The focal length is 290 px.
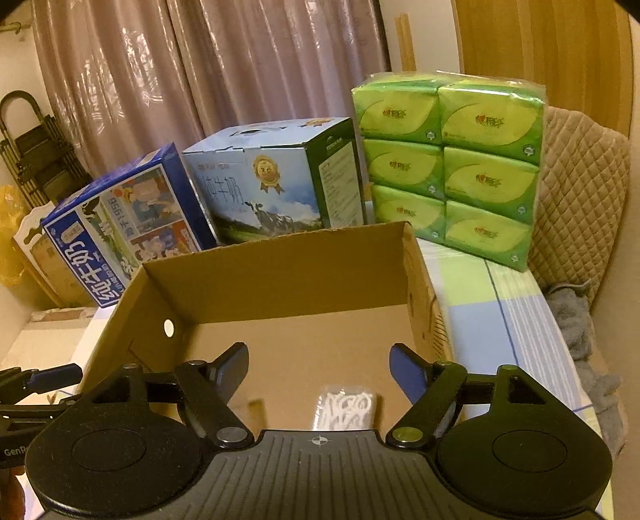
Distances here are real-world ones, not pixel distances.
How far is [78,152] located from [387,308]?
201.7 centimetres

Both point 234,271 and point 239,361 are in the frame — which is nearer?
point 239,361

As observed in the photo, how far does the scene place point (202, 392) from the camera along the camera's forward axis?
0.075 m

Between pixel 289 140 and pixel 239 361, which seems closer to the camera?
pixel 239 361

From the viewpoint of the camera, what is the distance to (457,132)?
308 millimetres

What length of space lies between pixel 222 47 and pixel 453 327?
134.8cm

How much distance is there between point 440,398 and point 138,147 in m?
1.738

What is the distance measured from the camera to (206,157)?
1.386 ft

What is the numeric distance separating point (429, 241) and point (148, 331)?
434 millimetres

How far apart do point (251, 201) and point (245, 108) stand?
3.302ft

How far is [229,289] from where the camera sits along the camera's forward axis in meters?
0.365

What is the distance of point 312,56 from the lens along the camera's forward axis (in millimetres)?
988

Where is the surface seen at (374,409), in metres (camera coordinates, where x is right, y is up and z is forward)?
(0.056, -0.133, 0.277)

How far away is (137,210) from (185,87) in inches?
41.97

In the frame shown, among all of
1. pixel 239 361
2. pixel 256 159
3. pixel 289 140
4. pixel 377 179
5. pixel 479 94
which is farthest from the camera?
pixel 377 179

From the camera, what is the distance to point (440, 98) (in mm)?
292

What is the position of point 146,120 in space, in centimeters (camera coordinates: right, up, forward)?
(-88.1, 80.0, 118.8)

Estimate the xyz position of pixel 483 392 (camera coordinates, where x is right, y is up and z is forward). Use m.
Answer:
(0.052, -0.037, 0.080)

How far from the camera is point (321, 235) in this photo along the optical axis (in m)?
0.307

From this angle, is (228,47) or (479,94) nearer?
(479,94)

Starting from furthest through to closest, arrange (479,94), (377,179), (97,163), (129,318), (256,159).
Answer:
(97,163), (377,179), (256,159), (129,318), (479,94)

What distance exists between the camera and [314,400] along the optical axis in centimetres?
30.7

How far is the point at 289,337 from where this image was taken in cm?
37.7
